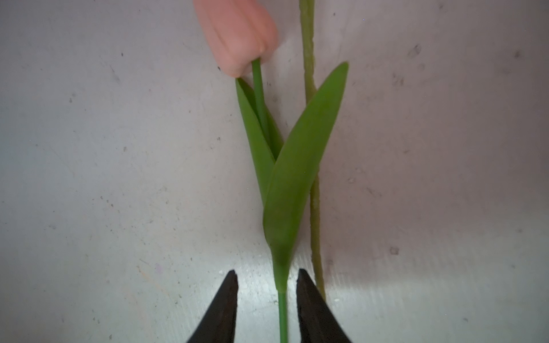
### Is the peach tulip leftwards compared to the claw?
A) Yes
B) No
A

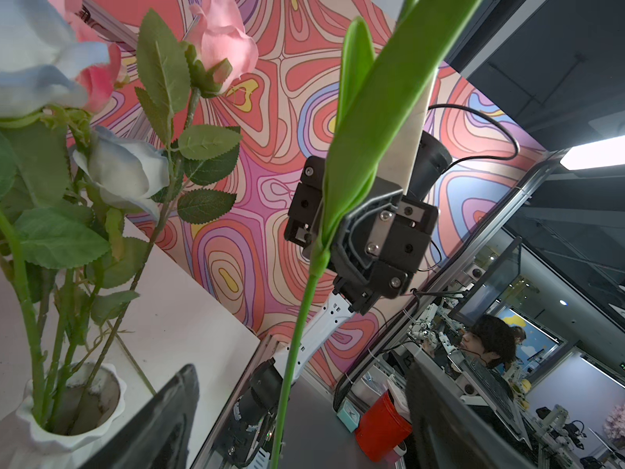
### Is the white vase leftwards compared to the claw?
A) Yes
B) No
A

